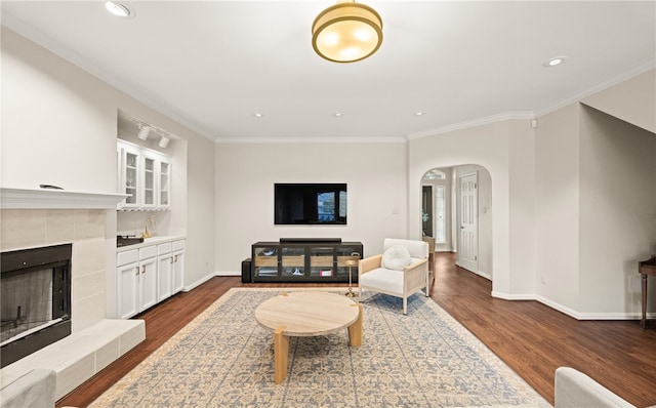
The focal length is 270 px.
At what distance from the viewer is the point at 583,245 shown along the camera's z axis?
3.33 meters

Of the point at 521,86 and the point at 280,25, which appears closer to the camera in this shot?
the point at 280,25

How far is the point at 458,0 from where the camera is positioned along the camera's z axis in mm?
1820

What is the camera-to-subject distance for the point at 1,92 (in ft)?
6.61

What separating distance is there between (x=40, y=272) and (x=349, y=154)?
451 cm

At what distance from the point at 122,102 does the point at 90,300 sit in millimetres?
2142

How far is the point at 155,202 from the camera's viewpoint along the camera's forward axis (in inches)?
160

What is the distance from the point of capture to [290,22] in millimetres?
2037

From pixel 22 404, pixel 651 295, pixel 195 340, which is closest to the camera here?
pixel 22 404

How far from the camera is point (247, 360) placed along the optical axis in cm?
242

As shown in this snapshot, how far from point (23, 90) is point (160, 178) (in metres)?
2.10

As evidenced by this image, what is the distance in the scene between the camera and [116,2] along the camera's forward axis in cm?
183

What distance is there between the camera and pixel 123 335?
8.24 ft

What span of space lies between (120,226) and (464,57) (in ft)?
15.2

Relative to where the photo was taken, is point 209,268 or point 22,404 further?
point 209,268

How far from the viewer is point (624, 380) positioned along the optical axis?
2.16m

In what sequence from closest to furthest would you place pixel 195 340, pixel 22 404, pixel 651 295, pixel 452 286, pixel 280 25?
1. pixel 22 404
2. pixel 280 25
3. pixel 195 340
4. pixel 651 295
5. pixel 452 286

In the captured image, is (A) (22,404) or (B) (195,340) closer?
(A) (22,404)

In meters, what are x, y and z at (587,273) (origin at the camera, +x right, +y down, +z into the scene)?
(3.16, 0.84, 3.32)

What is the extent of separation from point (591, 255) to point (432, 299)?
1.97 meters

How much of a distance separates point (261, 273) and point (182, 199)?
6.04 feet

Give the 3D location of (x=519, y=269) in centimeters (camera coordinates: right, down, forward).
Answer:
(280, 95, 400)

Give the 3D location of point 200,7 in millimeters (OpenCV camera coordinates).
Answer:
(-882, -1356, 1888)
